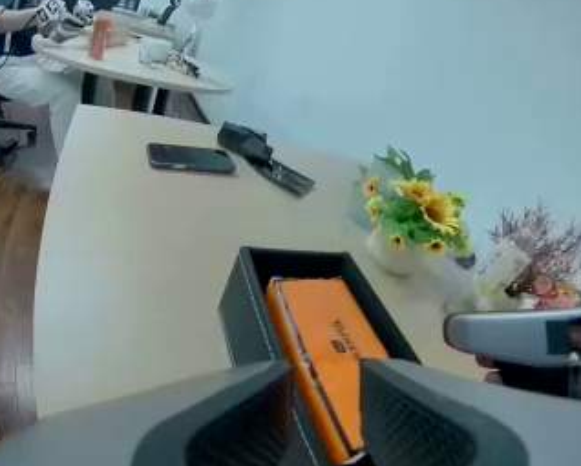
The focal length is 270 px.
1. What is the distance between the camera and the surface at column 269, row 108, in centimetres?
Depth: 186.0 cm.
2. What's the distance to the container near column 245, row 289 from the camera position, in centimetres? Not visible? Then just say "n/a".
The camera is 22.2 cm from the container near column 245, row 289.
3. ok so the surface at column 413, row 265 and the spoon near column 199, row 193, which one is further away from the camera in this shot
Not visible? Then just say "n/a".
n/a
